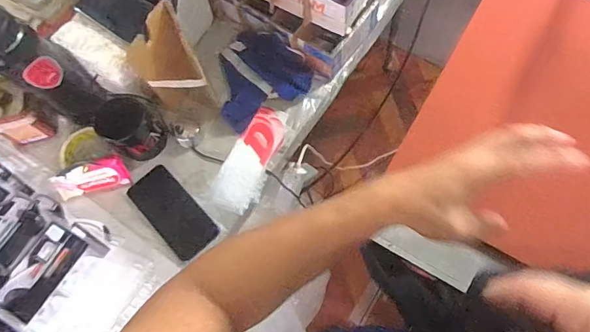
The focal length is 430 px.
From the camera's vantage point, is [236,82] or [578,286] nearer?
[578,286]

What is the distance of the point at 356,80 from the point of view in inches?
69.32

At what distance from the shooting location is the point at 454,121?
63.2 centimetres

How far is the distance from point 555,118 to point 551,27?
173mm

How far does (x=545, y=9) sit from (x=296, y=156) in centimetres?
51.4

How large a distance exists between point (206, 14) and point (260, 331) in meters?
0.65

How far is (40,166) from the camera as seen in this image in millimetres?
828

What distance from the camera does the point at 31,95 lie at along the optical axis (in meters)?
0.77

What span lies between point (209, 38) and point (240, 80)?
5.53 inches

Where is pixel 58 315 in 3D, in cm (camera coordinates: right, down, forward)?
(-36.4, 23.2, 72.6)

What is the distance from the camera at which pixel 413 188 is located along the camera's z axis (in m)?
0.37

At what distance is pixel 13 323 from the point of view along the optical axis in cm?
73.5

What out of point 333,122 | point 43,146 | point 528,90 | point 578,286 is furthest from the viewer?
point 333,122

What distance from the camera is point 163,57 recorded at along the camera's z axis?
27.27 inches

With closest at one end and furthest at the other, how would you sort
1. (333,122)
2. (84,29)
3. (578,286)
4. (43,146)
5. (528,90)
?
1. (578,286)
2. (528,90)
3. (84,29)
4. (43,146)
5. (333,122)

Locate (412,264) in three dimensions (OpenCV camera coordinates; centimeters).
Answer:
(16.4, 13.6, 58.3)

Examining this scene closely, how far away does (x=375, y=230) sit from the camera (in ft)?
1.30

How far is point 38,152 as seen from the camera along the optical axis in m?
0.83

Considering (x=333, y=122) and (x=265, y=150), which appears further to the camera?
(x=333, y=122)

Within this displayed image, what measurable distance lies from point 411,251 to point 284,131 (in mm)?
321

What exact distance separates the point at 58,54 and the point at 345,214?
1.770ft

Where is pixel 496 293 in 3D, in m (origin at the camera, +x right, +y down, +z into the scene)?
(0.123, 0.078, 0.251)
